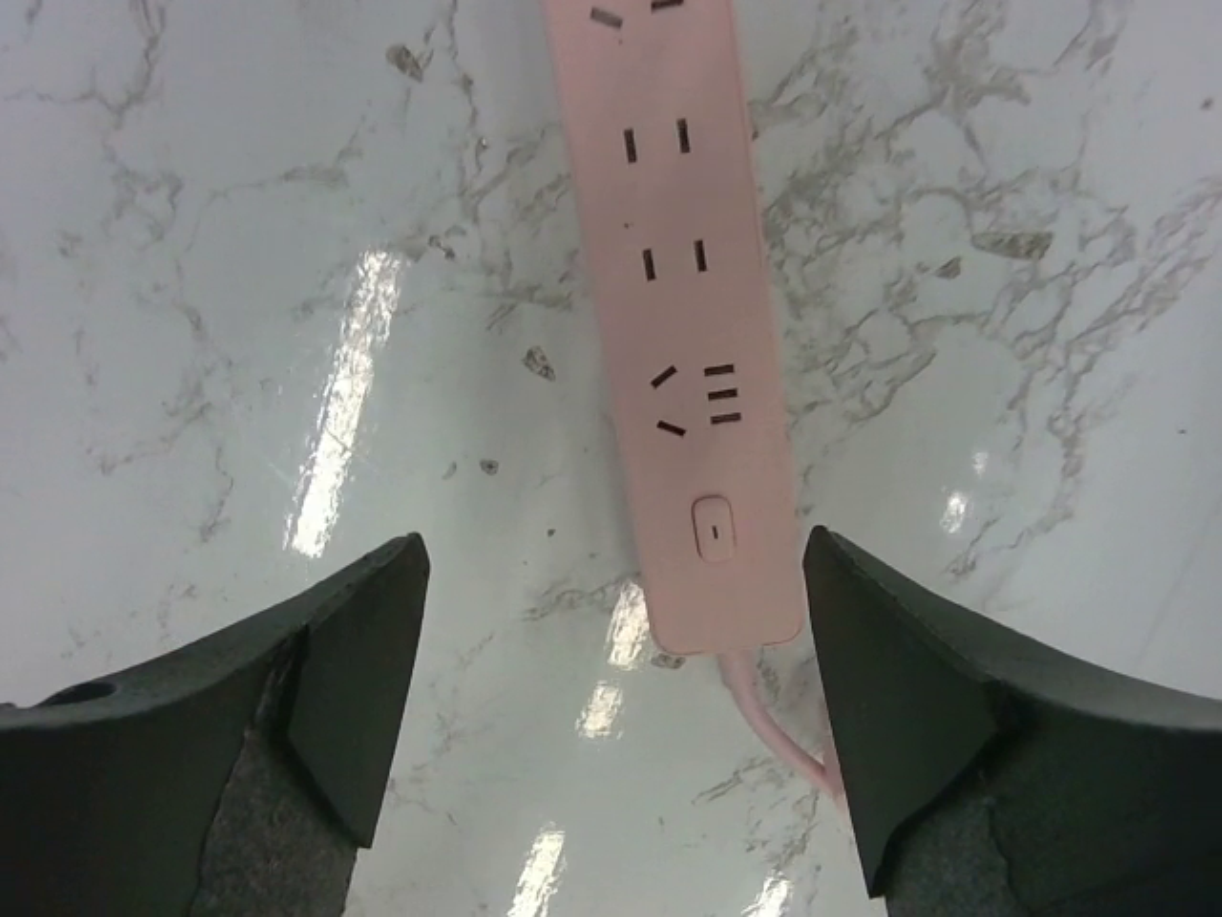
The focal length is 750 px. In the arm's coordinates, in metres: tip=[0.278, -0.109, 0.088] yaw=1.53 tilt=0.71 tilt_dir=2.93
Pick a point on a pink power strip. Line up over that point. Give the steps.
Pink power strip: pixel (676, 323)
Where the gripper would land: (578, 477)
Error right in the image: about 0.022 m
Error up in the image: about 0.045 m
Image right, in the arm's axes = (cos(yaw), sin(yaw)) = (cos(1.53), sin(1.53)) = (0.041, 0.999)
Image up, in the arm's axes = (-sin(yaw), cos(yaw)) = (-0.999, 0.041)
Move = error right * image right + error up * image up = 0.022 * (0.041, 0.999) + 0.045 * (-0.999, 0.041) = (-0.044, 0.024) m
New position = tip + move = (0.278, -0.109) + (-0.044, 0.024) = (0.234, -0.085) m
Length of the move = sqrt((-0.044)^2 + 0.024^2) = 0.050 m
Lined up before the move (within 0.02 m)? 0.050 >= 0.02, so no
